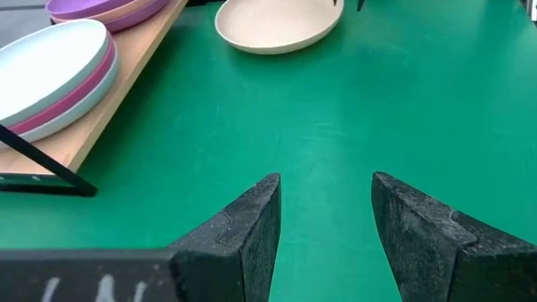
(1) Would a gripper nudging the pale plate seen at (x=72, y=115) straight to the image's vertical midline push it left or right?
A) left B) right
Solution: B)
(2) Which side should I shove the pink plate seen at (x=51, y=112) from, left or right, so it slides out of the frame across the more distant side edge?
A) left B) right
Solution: A)
